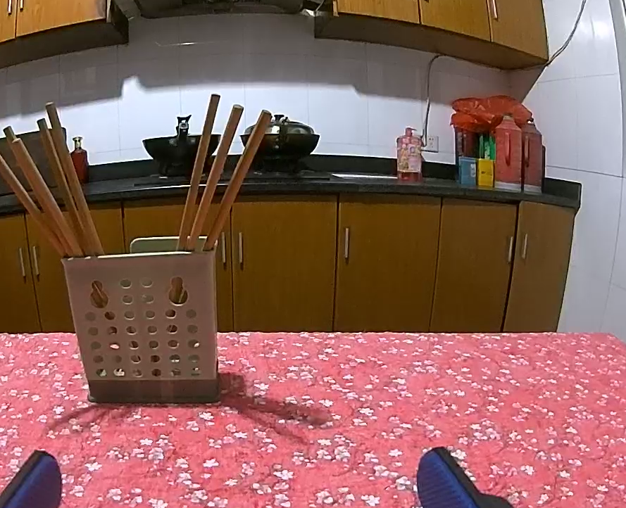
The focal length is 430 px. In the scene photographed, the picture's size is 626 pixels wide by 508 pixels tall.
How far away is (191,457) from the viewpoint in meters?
0.293

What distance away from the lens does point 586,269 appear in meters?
1.726

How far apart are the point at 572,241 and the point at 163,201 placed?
1.800 metres

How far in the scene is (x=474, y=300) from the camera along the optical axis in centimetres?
176.3

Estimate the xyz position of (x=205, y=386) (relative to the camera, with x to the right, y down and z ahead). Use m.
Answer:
(-0.098, 0.121, 0.376)

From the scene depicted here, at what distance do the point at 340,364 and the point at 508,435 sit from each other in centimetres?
20.2

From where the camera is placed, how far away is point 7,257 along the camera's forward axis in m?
1.327

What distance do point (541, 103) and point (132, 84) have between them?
80.33 inches

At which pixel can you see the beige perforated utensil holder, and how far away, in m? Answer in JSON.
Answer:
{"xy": [149, 327], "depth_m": 0.353}

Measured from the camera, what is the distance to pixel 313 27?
1960mm

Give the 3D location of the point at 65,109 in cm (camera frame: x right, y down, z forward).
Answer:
(-115.2, -76.4, 178.3)

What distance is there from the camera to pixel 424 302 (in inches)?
67.36

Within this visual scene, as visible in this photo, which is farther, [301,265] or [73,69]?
[73,69]

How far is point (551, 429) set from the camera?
35.1cm

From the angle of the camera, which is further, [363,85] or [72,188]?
[363,85]

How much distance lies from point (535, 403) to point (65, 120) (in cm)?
214.8

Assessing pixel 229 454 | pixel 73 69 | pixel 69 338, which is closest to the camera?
pixel 229 454

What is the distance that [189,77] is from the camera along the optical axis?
1889 millimetres
